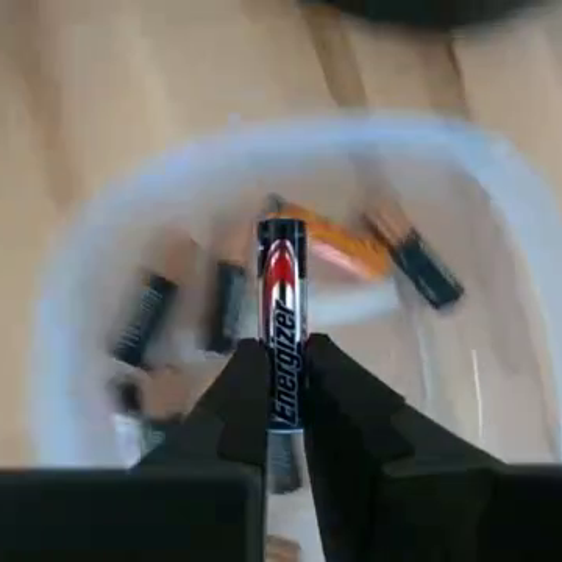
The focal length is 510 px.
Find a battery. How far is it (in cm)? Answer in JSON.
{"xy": [280, 231], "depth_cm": 10.1}
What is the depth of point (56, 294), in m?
0.192
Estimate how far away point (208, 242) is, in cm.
20.1
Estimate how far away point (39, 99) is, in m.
0.196
